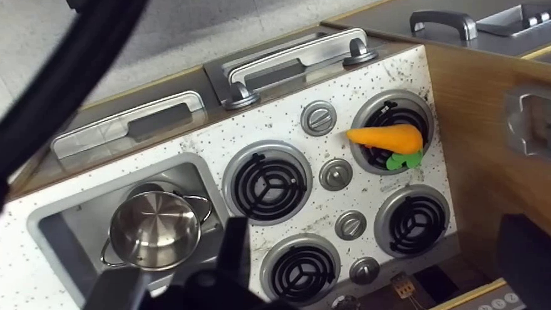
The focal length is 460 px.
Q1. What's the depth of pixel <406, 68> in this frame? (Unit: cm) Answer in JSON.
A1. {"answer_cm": 66.2}

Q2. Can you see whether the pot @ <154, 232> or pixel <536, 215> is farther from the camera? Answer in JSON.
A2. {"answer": "pot @ <154, 232>"}

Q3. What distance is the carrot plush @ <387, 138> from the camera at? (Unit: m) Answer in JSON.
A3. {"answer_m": 0.646}

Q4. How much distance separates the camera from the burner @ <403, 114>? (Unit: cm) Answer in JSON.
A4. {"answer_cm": 67.1}

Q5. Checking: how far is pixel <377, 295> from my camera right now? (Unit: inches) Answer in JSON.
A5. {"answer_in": 29.9}

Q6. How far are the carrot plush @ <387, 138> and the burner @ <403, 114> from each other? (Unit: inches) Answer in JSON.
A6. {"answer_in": 2.0}

